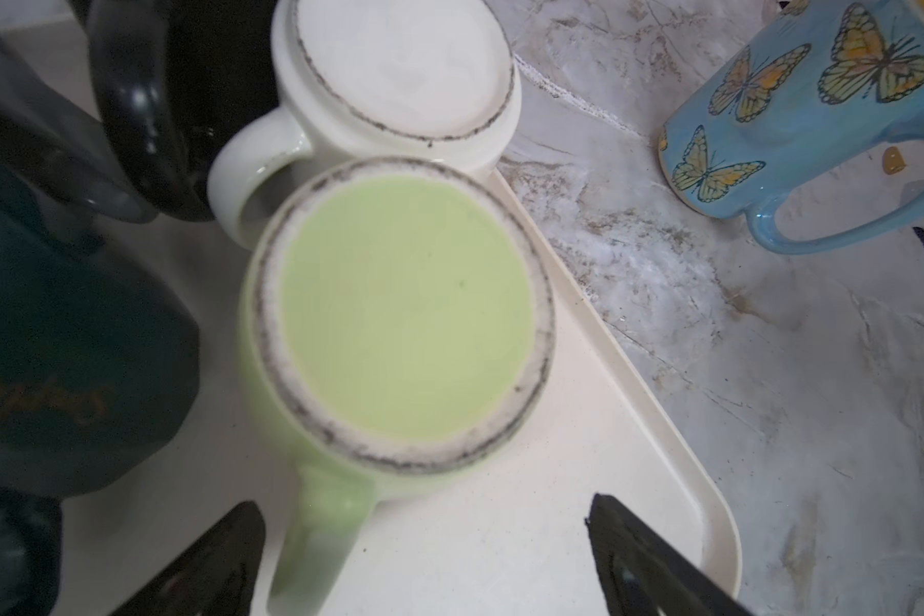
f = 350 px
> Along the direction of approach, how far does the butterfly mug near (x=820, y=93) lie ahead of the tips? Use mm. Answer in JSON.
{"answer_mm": 134}
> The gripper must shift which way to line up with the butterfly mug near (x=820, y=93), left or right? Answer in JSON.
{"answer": "right"}
